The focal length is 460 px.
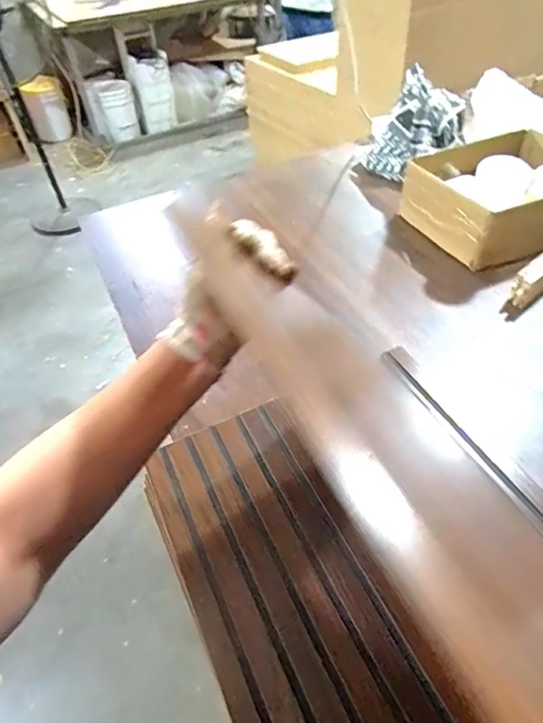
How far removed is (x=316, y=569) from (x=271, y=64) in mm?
2331

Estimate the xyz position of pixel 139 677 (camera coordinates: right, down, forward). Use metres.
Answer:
(-0.334, 0.800, 1.163)

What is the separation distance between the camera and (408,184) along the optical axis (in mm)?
936

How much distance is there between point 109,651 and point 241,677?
939 millimetres

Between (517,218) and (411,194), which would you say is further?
(411,194)

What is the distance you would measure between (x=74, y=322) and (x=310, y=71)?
5.035 ft

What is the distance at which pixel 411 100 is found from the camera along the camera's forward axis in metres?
1.078

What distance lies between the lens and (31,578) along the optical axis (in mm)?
321

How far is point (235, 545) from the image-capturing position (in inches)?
19.40

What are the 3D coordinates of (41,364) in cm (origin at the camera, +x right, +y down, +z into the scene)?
(-97.4, 1.2, 194.3)

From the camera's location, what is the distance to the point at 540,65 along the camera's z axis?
215.4 cm

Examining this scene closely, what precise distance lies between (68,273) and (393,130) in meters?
1.731

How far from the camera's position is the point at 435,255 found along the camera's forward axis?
0.893 metres

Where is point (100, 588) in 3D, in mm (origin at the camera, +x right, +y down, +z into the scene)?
(-469, 623, 1260)

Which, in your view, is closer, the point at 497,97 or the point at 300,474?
the point at 300,474

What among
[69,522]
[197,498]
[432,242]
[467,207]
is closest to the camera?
[69,522]

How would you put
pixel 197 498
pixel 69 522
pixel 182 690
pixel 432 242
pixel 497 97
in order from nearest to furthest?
pixel 69 522 → pixel 197 498 → pixel 432 242 → pixel 497 97 → pixel 182 690

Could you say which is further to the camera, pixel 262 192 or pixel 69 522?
pixel 262 192

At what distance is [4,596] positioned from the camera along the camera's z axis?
290 mm

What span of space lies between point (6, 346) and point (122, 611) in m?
1.251

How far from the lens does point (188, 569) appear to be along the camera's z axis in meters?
0.472

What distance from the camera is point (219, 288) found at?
15.08 inches

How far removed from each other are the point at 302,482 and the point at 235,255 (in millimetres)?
272
